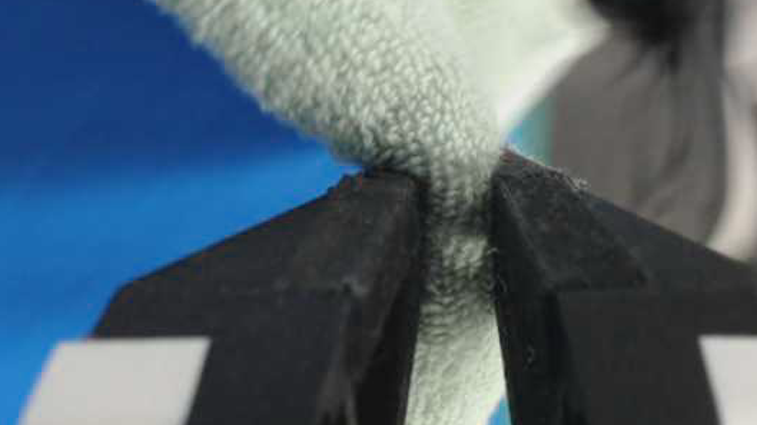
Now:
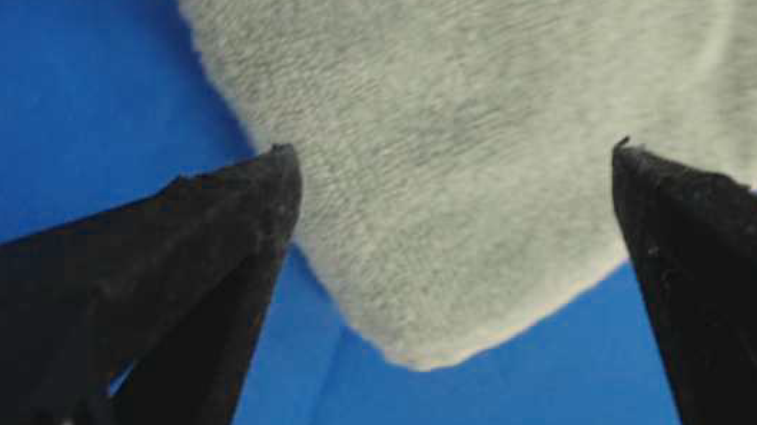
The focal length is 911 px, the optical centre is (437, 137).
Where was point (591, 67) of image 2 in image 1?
out of view
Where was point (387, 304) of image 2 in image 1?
out of view
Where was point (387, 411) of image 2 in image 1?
out of view
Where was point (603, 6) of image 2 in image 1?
out of view
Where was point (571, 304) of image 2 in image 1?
out of view
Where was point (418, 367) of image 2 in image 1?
out of view
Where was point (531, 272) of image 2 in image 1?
out of view
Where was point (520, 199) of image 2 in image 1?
out of view
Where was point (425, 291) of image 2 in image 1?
out of view
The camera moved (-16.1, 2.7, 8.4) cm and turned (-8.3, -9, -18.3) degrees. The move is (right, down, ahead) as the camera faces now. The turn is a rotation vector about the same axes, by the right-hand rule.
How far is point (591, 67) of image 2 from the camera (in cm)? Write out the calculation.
Same point in image 1: out of view, so can't triangulate
Depth by eye ≈ 19.3 cm
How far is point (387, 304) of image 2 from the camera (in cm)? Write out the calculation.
Same point in image 1: out of view, so can't triangulate
Depth by eye ≈ 19.2 cm
